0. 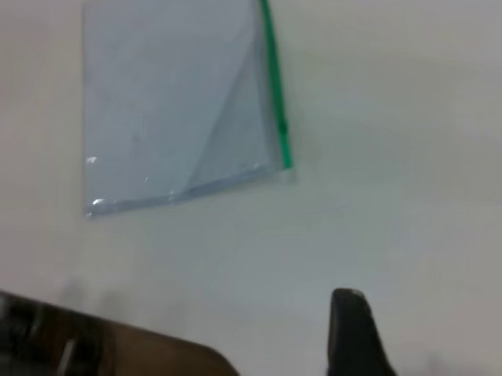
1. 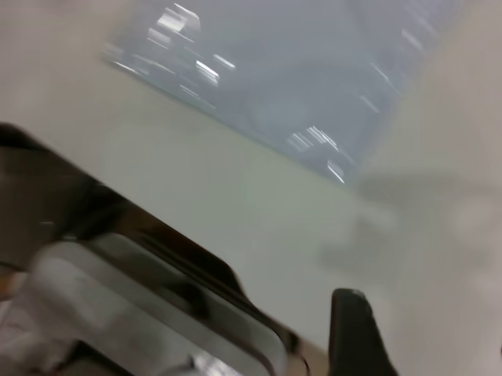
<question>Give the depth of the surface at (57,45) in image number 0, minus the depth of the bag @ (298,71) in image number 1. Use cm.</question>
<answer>10.1 centimetres.</answer>
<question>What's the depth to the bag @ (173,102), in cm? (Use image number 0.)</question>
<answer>54.6 centimetres.</answer>
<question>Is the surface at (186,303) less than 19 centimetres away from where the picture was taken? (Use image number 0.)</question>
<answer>No.</answer>
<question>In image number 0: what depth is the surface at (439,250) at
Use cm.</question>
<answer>43.6 centimetres.</answer>
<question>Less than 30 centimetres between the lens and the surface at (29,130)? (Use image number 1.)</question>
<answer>No.</answer>
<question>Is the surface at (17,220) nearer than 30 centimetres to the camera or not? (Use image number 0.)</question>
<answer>No.</answer>
